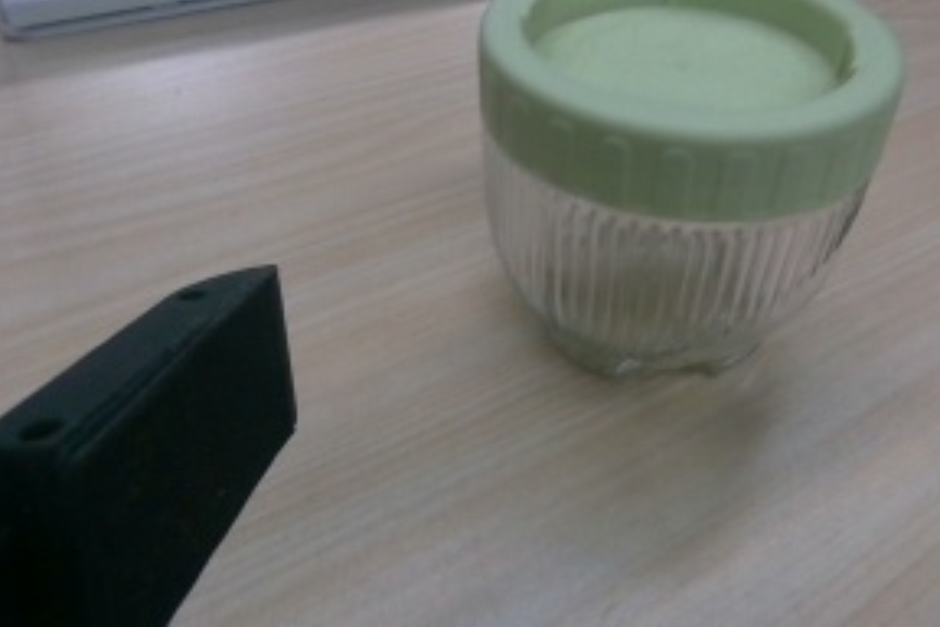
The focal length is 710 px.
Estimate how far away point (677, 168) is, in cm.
10.9
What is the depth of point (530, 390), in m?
0.156
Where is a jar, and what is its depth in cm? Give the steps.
Position in the image: (693, 76)
Opposite edges: (487, 164), (876, 164)
Span in pixels = 876 - 487 = 389 px
True span ~ 6.9 cm
Depth = focal length * true span / span in pixels = 710 * 6.9 / 389 = 12.6 cm
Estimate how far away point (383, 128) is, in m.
0.235
